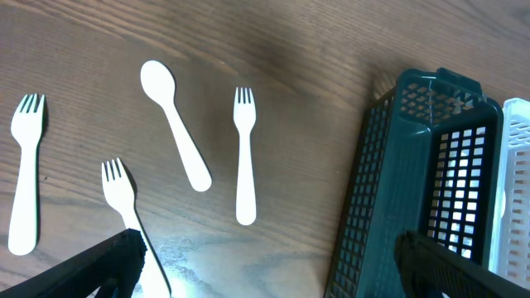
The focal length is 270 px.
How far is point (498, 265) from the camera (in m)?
0.354
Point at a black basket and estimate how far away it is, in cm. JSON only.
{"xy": [424, 177], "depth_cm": 35.0}
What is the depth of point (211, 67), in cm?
32.0
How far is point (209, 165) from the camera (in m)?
0.304
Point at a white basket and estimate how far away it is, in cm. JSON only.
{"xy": [510, 236], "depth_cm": 34.9}
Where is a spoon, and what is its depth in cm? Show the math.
Position in the image: (157, 79)
Edges: (147, 61), (209, 186)
Span in the image = √((209 − 147)² + (186 − 61)²) = 140 px
Real span ≈ 16.0 cm
Depth = focal length × real span / span in the image = 270 × 16.0 / 140 = 30.9 cm
